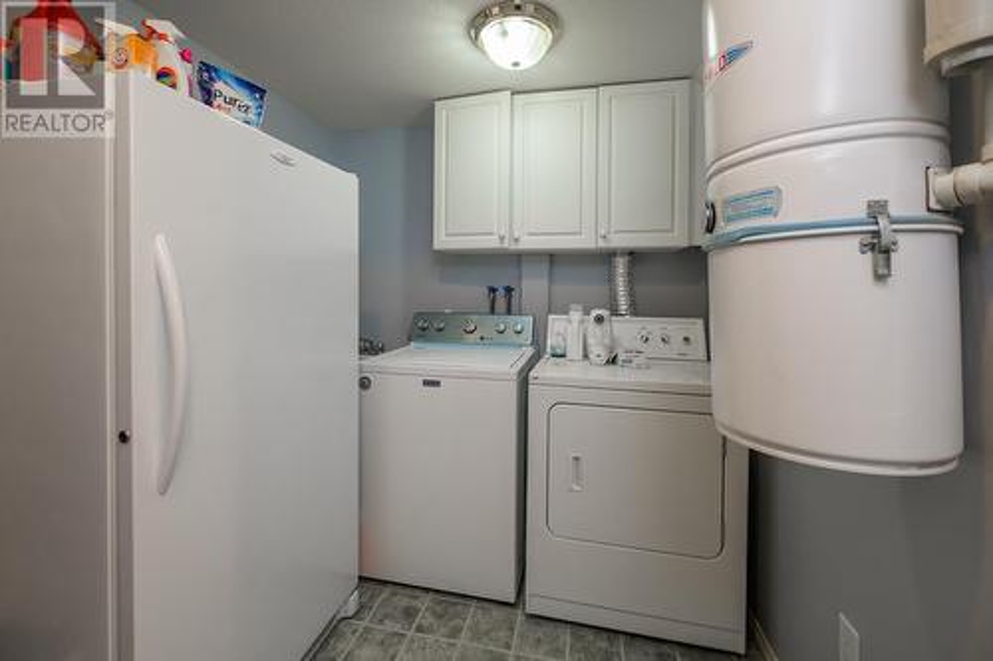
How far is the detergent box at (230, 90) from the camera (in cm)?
114.0
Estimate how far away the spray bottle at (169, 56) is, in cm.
94.6
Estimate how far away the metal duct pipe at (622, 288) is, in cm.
221.3
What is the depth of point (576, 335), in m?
2.033
